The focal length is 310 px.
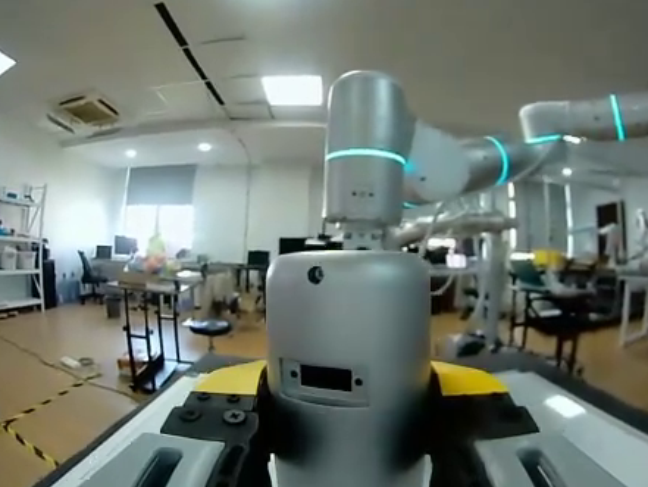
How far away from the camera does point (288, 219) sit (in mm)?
5111

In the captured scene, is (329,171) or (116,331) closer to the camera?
(329,171)

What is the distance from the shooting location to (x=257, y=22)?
188.8 cm

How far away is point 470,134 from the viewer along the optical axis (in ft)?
12.312

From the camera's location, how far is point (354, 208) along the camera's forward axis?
0.340m

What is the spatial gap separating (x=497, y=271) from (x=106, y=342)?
3605 millimetres

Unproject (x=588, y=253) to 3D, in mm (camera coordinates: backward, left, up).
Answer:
(-3703, -4248, -218)

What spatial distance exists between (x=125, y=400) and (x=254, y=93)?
3.079 meters

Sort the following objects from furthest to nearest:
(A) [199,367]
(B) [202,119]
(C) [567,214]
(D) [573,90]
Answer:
(C) [567,214] → (B) [202,119] → (D) [573,90] → (A) [199,367]

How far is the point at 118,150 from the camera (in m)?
4.111

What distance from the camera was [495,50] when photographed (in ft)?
6.375

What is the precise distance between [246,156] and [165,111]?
1.749 metres

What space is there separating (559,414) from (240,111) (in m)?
3.904

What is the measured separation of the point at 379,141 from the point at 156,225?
557.2 centimetres

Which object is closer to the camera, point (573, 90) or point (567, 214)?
point (573, 90)

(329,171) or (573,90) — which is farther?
(573,90)

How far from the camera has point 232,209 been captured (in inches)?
200.06

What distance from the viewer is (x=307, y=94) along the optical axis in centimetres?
302.2

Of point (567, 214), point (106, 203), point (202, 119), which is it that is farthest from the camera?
point (106, 203)

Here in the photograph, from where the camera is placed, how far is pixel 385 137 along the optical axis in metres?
0.339

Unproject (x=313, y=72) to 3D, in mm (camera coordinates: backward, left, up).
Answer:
(-2649, 129, 1614)

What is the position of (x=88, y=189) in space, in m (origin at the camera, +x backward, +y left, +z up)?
(-4.380, 4.280, 0.909)

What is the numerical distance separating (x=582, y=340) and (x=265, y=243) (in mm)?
4747
